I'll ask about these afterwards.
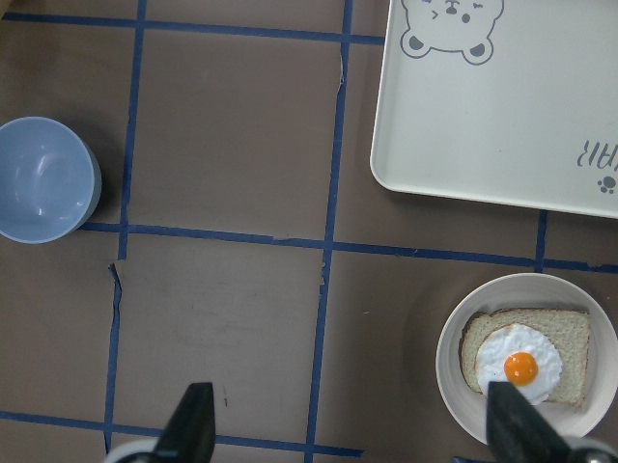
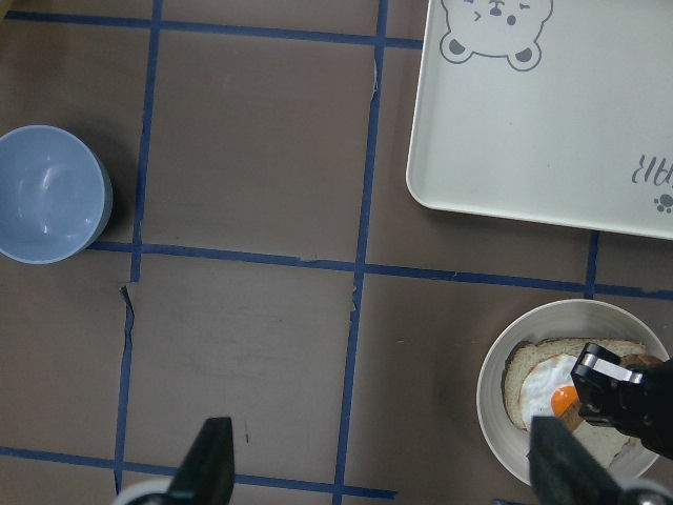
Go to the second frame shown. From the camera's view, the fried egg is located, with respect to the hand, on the right.
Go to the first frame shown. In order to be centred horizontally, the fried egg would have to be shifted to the left.
